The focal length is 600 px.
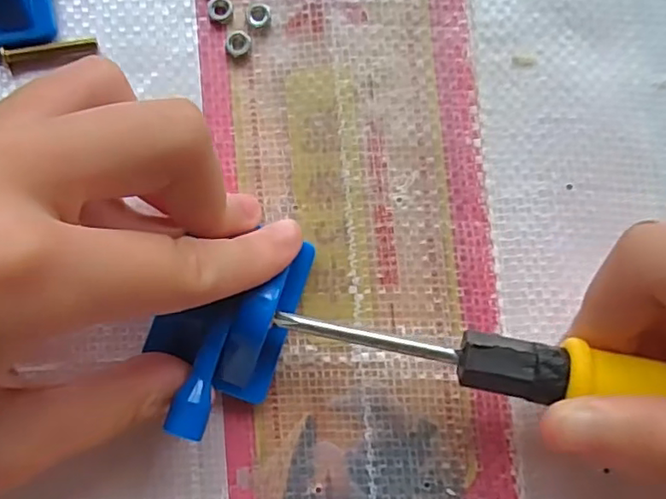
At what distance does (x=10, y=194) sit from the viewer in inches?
3.77

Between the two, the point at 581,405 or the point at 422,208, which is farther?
the point at 422,208

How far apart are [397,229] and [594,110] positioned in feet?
0.207

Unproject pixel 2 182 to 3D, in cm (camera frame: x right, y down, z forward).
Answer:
(-5.7, -1.1, 9.6)

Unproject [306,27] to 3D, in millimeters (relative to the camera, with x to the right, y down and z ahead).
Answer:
(-8, -62, 167)

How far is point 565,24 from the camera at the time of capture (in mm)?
175

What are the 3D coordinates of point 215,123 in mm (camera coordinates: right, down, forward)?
(-33, -35, 163)

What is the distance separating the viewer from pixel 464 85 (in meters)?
0.168

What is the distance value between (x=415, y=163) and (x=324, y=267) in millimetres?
38

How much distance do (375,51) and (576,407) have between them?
4.01 inches

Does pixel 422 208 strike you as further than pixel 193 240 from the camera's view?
Yes

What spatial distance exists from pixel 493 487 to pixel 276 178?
98mm

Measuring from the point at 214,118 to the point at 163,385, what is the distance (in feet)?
0.239

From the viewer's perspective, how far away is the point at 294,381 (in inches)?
6.35

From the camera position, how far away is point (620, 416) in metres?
0.126

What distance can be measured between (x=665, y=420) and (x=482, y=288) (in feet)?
0.173

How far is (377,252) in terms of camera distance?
0.542ft

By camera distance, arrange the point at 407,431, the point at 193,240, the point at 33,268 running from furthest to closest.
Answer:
the point at 407,431 > the point at 193,240 > the point at 33,268

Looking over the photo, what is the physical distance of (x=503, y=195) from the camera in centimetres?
16.9

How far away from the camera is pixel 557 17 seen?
0.175 m

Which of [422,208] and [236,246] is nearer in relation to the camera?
[236,246]

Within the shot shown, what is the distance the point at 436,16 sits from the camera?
0.170 m

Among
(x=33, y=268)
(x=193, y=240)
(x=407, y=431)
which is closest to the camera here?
(x=33, y=268)
